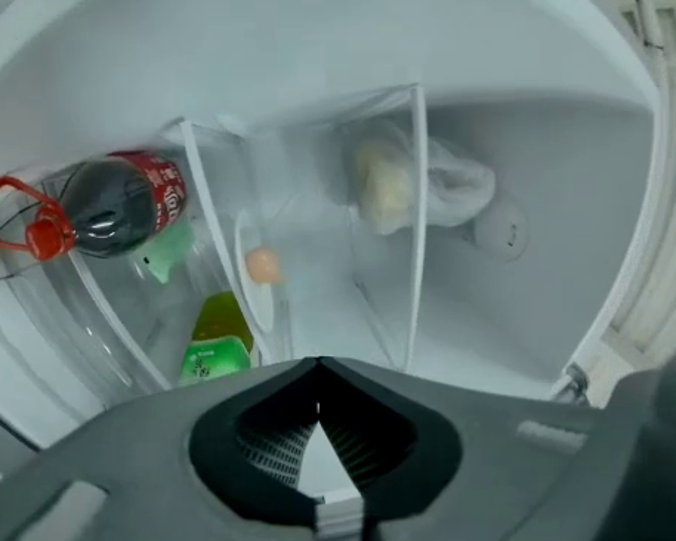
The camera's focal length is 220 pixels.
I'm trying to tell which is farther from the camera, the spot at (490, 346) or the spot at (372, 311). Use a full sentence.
In this photo, of the spot at (490, 346) and the spot at (372, 311), the more distant one is the spot at (372, 311).
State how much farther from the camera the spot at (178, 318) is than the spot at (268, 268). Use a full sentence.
The camera's distance to the spot at (178, 318) is greater than its distance to the spot at (268, 268) by 18.8 cm.
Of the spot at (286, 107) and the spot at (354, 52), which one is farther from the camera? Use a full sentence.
Between the spot at (286, 107) and the spot at (354, 52), the one that lies farther from the camera is the spot at (286, 107).
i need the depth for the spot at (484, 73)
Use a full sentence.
The picture puts the spot at (484, 73) at a depth of 11.7 cm.
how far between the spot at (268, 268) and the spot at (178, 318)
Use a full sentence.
The estimated distance from the spot at (178, 318) to the spot at (268, 268) is 35.9 cm.
